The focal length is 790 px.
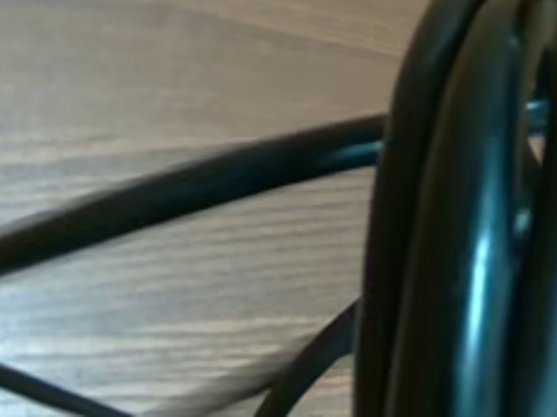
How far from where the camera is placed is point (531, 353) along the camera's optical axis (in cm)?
6.5

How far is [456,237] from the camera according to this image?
6.7cm

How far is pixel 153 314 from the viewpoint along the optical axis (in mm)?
457

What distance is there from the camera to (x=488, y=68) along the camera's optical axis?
2.84 inches

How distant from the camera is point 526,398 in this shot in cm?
6.5

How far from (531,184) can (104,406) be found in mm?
389

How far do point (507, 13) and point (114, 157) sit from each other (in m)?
0.422

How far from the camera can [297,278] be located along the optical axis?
511 millimetres

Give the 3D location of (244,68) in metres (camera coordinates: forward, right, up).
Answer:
(0.552, -0.022, 0.098)

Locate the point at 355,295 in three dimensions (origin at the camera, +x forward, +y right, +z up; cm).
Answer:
(52.5, 5.3, -5.8)

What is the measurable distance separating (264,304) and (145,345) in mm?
79

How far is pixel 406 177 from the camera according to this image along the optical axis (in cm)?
7.2

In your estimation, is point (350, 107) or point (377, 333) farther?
point (350, 107)

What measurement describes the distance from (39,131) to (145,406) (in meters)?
0.166

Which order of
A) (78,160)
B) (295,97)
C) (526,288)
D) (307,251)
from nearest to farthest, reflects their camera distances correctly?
(526,288), (78,160), (307,251), (295,97)

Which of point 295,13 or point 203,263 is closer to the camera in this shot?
point 203,263

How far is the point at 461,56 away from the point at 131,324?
39.5cm

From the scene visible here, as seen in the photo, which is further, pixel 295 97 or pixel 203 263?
pixel 295 97

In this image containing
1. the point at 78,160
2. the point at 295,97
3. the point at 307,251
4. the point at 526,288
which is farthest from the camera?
the point at 295,97

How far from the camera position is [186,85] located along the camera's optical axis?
1.719ft

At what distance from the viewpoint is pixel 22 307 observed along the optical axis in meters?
0.426

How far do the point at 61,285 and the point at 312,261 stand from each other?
0.526 ft

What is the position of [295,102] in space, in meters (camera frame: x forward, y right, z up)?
(0.562, 0.014, 0.076)
